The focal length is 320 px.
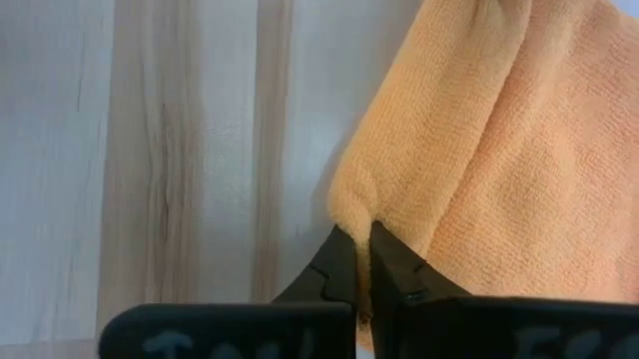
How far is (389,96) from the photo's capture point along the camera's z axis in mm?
103

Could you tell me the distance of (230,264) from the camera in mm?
90

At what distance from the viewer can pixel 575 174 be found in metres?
0.122

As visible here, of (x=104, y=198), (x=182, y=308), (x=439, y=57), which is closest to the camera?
(x=182, y=308)

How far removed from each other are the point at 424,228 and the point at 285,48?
0.229ft

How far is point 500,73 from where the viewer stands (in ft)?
0.367

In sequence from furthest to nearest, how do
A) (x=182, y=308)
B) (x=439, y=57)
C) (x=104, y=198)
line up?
(x=439, y=57) > (x=104, y=198) > (x=182, y=308)

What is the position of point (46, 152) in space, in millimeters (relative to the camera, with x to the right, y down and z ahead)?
(-67, -7, 78)

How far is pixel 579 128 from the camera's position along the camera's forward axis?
4.86 inches

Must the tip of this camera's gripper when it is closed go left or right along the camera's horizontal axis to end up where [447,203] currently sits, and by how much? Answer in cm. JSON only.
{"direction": "right", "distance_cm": 3.2}

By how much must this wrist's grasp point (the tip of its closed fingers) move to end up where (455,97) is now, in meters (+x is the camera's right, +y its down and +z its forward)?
(0.035, -0.047, 0.000)

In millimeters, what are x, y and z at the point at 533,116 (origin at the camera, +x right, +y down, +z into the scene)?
(78, -24, 117)

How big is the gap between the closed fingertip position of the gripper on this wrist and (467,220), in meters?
0.040

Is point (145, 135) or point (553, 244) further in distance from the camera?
point (553, 244)

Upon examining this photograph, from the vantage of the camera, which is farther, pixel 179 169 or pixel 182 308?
pixel 179 169

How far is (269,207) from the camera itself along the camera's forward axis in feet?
0.301

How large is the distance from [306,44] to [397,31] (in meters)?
0.031

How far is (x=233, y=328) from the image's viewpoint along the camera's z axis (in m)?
0.035

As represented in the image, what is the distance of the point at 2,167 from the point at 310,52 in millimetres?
82

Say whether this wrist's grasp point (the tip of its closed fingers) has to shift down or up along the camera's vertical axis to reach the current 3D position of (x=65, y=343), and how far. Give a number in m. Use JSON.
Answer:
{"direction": "down", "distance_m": 0.023}

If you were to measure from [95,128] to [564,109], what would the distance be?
156 millimetres

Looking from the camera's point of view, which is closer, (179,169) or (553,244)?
(179,169)

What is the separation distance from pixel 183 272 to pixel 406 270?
0.059 metres

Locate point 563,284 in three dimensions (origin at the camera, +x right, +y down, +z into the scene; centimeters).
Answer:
(9.0, 3.9, 11.9)

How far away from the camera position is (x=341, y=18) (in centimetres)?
9.7

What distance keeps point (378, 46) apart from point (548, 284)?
104 millimetres

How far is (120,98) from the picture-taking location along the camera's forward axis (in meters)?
0.083
